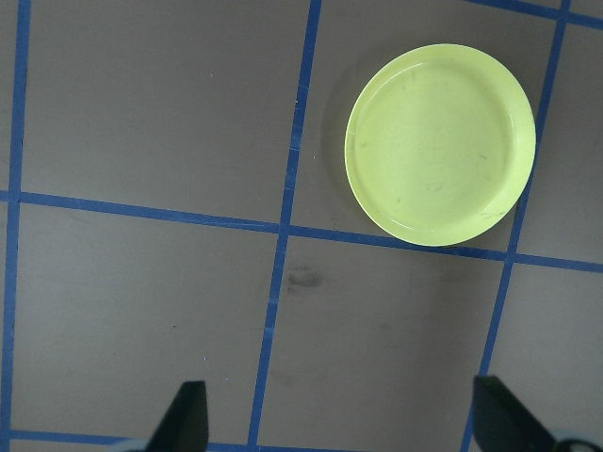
**From the camera's point of view, is the spot at (68, 22) or the spot at (447, 430) farther away?
1: the spot at (447, 430)
2: the spot at (68, 22)**
1

**How far is the spot at (40, 30) from me, looking through this camera?
1: 31 inches
2: 14 inches**
2

**At what distance from the camera does the spot at (439, 302) appear?
1: 11 inches
2: 18 inches
3: 29 inches
4: 7 inches**
2

